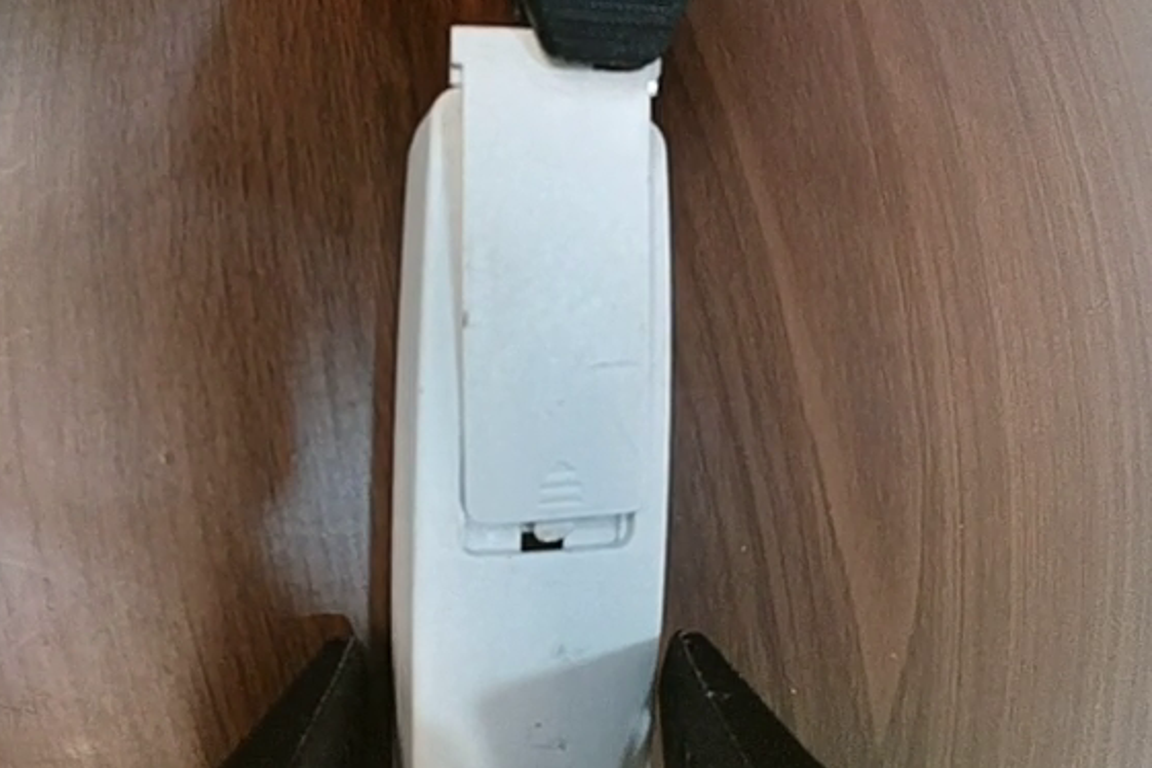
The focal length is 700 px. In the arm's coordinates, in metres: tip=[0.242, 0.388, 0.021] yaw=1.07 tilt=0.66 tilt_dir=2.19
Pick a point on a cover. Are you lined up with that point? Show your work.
Cover: pixel (547, 325)
Going straight down, the gripper lands at: (516, 672)
Gap right in the picture ≈ -0.001 m
Gap up in the picture ≈ 0.050 m
Picture right, in the arm's axes = (cos(yaw), sin(yaw)) = (cos(1.07), sin(1.07)) = (0.480, 0.877)
Picture up, in the arm's axes = (-sin(yaw), cos(yaw)) = (-0.877, 0.480)
Move = gap right * picture right + gap up * picture up = -0.001 * (0.480, 0.877) + 0.050 * (-0.877, 0.480) = (-0.044, 0.023) m
Goal = tip + move = (0.242, 0.388) + (-0.044, 0.023) = (0.198, 0.411) m
Distance to move = sqrt((-0.044)^2 + 0.023^2) = 0.050 m
Lined up (within 0.02 m)? 0.050 >= 0.02, so no
